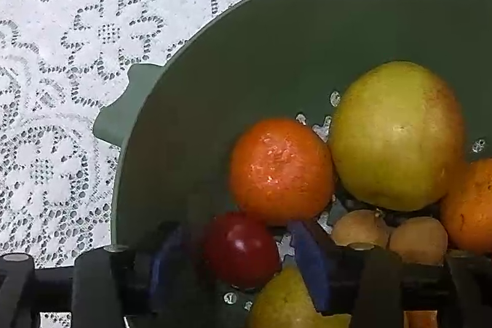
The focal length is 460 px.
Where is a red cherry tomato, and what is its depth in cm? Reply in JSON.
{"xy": [240, 253], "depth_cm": 18.0}
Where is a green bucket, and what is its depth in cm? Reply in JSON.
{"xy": [295, 42], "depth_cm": 19.6}
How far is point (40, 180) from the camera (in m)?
0.24
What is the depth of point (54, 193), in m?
0.23
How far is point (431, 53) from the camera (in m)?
0.20
